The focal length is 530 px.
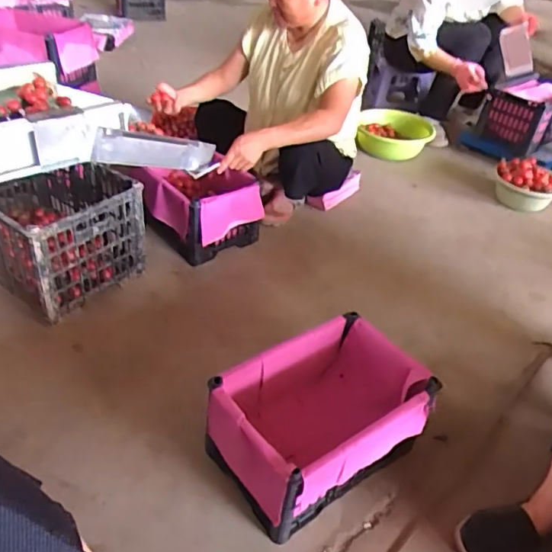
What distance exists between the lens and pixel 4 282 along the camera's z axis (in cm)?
153.9

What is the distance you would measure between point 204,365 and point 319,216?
0.880 m

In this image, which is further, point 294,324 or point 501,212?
point 501,212

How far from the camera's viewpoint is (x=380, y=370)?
3.790ft

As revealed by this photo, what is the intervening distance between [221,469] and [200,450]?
0.061m

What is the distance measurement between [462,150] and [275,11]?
1.305m

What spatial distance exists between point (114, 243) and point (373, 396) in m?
0.860

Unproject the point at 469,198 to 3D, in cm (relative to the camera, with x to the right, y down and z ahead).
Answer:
(78.6, -31.4, 220.2)

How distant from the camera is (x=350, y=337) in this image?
119.3 cm

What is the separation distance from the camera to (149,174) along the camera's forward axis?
1.629 m

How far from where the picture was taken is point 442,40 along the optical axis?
8.368ft

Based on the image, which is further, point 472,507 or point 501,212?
point 501,212

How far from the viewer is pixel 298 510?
960 millimetres

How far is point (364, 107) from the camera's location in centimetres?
271.6

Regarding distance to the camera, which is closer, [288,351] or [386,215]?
[288,351]

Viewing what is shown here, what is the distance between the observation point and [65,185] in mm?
1797

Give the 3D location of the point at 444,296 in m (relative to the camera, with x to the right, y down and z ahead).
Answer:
(0.524, 0.067, 1.675)

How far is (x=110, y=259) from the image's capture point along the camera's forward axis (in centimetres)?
154.7

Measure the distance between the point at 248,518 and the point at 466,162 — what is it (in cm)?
187.7

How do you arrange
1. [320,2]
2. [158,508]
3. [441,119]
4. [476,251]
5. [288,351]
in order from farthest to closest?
[441,119]
[476,251]
[320,2]
[288,351]
[158,508]

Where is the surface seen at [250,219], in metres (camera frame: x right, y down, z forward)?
(-0.082, -0.176, 1.669)

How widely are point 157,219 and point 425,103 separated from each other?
1636mm

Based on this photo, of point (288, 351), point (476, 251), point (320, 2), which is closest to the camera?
point (288, 351)
